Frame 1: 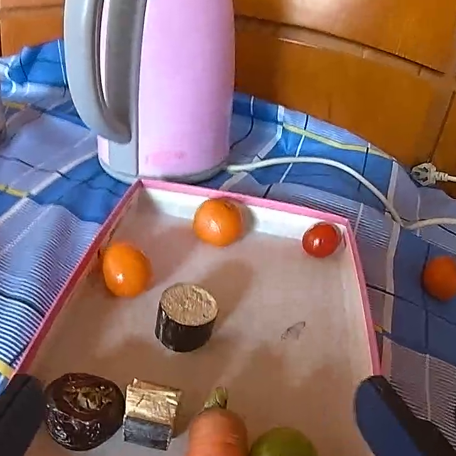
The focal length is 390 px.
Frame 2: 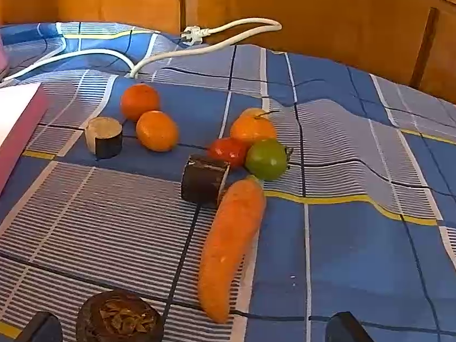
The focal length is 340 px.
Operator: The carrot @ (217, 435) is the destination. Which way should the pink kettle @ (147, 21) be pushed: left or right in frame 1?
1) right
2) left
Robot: 1) right
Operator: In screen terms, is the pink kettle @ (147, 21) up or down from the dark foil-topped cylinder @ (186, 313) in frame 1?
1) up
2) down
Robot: 1) up
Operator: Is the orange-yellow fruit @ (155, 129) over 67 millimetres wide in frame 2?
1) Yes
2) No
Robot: 2) No
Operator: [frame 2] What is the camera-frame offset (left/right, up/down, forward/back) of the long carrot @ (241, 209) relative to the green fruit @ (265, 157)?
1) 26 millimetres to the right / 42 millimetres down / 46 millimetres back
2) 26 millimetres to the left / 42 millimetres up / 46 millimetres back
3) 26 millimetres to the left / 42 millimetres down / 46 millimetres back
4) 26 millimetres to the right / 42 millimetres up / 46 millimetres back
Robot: 3) 26 millimetres to the left / 42 millimetres down / 46 millimetres back
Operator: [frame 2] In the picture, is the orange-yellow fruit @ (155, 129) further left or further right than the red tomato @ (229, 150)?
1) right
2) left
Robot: 2) left
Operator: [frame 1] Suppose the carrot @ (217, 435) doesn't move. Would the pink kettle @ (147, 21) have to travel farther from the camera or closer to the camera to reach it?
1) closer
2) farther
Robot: 1) closer
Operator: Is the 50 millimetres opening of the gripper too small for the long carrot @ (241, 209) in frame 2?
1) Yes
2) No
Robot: 2) No
